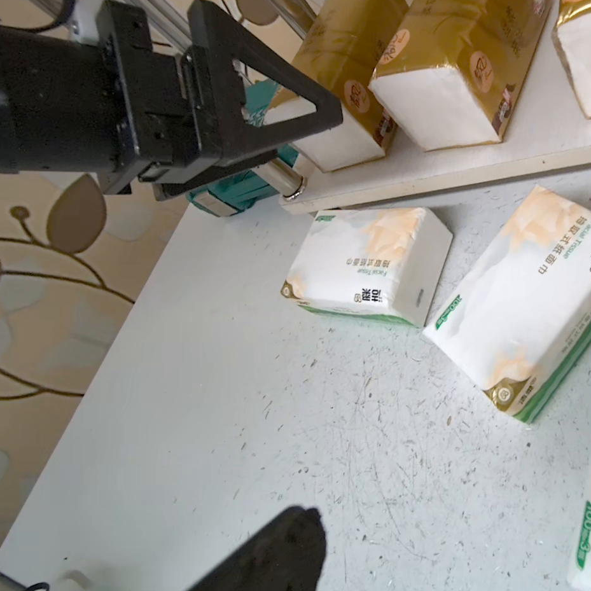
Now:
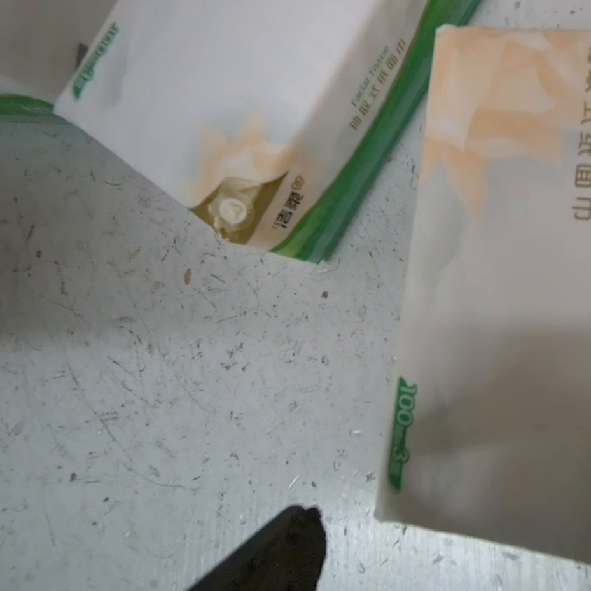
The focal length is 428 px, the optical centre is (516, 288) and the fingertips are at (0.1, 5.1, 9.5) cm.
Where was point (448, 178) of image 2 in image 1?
out of view
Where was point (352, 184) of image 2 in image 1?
[555, 380]
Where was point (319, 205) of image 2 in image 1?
[538, 391]
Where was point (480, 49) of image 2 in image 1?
out of view
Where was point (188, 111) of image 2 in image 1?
[490, 342]
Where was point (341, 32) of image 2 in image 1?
[566, 309]
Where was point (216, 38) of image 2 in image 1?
[506, 308]
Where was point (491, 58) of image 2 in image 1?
out of view
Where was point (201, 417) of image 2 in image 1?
[444, 513]
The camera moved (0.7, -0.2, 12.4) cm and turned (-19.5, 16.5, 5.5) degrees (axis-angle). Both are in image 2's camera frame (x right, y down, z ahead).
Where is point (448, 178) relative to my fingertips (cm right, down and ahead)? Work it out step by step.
Same point in image 1: out of view, so can't triangulate
Depth by eye ~ 12.4 cm
Right of the camera ~ -2.0 cm
Down from the camera ~ -3.0 cm
From the fingertips = (right, down, depth) - fingertips = (-2.0, -3.0, 12.4) - (0.1, 5.1, 9.5) = (-2.1, -8.1, 2.9) cm
Is that point where the fingertips would close? no
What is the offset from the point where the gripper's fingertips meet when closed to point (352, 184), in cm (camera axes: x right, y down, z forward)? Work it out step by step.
Same point in image 1: (555, 380)
Lens distortion: small
Corrected for the turn = (555, 380) rotated by (19.5, -16.5, -5.5) degrees = (431, 234)
Disparity in x = 431 - 352 = 79 px
Pixels from centre = 431 - 516 = -85 px
Depth = (focal length * move right - pixels from centre * move ahead) / disparity = (428 * 0.7 - (-85) * 12.4) / 79 = (299.6 - (-1054)) / 79 = 1353.6 / 79 = 17.1 cm
Right of the camera ~ -6.6 cm
Down from the camera ~ -3.9 cm
From the fingertips = (right, down, depth) - fingertips = (-6.6, -3.9, 17.1) - (0.1, 5.1, 9.5) = (-6.7, -9.0, 7.6) cm
Is that point where the fingertips would close? no
